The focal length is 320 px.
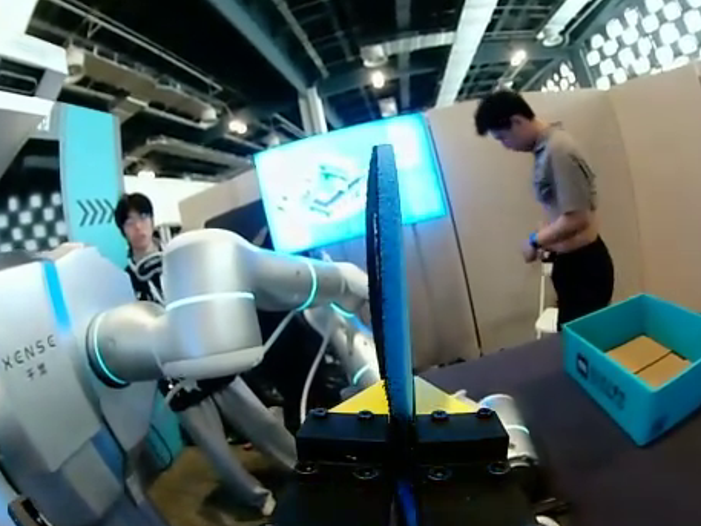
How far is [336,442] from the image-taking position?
0.076 metres

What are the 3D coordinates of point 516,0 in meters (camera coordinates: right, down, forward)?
(2.478, -4.371, 3.463)

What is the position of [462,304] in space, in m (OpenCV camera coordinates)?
(0.741, 0.280, 2.051)

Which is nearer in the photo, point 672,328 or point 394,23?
point 672,328

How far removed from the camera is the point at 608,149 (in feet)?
5.311

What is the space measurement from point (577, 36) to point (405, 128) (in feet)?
17.401

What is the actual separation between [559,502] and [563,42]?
273.45 inches

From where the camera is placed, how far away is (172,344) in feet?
1.123

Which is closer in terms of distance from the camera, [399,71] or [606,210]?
[606,210]

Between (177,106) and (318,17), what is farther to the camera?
(177,106)

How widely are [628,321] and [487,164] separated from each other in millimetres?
1462

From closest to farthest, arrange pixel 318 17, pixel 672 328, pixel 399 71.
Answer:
pixel 672 328, pixel 318 17, pixel 399 71

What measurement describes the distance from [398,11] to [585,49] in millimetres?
3415

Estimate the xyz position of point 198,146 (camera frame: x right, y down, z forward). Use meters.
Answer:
(-3.067, -2.233, 5.586)

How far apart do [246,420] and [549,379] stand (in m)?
1.268

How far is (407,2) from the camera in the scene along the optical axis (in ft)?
11.794

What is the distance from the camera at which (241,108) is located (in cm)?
538.6

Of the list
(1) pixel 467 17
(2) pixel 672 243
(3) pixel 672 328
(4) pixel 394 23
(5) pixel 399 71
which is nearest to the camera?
(3) pixel 672 328

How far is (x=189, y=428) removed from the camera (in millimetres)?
1195

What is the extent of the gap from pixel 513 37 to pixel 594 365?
254.77 inches

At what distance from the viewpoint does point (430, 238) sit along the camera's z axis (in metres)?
2.000

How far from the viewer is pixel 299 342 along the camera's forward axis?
220.7cm

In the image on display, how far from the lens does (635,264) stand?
1706mm
